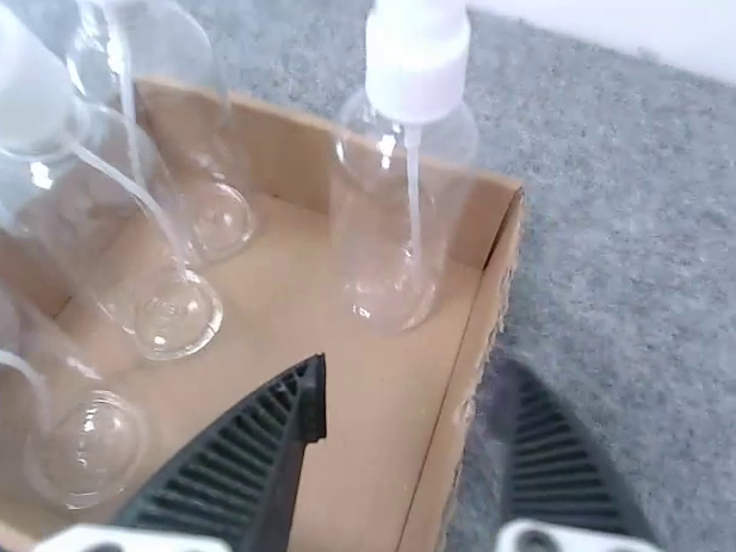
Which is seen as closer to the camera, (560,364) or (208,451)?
(208,451)

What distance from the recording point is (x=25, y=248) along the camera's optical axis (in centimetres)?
19.0

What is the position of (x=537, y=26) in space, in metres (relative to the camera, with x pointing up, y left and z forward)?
(0.150, -0.102, 0.323)

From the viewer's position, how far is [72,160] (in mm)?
131

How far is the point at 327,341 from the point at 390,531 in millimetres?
72

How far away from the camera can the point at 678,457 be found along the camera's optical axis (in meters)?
0.198

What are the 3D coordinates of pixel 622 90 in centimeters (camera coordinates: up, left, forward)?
(10.4, -14.2, 30.0)

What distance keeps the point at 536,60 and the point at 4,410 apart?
30.7 centimetres

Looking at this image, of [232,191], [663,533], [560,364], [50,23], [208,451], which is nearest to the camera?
[208,451]

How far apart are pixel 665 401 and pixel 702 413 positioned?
14mm

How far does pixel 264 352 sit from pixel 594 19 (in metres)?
0.264

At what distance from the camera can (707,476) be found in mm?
195

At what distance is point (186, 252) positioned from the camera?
0.738ft

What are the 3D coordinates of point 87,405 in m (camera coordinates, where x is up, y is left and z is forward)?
(-0.047, 0.101, 0.197)

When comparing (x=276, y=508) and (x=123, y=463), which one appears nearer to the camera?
(x=276, y=508)

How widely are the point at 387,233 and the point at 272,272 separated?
0.249ft

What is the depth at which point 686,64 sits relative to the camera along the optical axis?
307 mm

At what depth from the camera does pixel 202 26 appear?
0.307 meters

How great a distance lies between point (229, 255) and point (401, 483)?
116mm

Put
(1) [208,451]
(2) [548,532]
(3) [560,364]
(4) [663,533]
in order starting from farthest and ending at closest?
1. (3) [560,364]
2. (4) [663,533]
3. (1) [208,451]
4. (2) [548,532]

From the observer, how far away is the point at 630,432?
0.201 metres

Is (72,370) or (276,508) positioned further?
(72,370)

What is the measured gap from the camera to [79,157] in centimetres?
13.3
